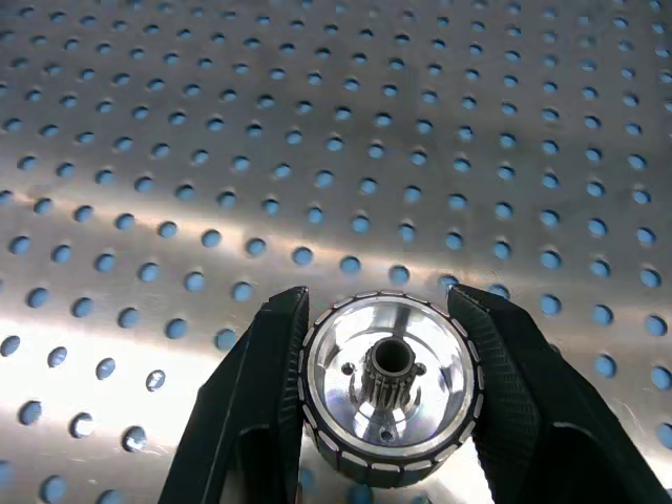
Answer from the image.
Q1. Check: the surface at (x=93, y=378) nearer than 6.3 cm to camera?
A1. No

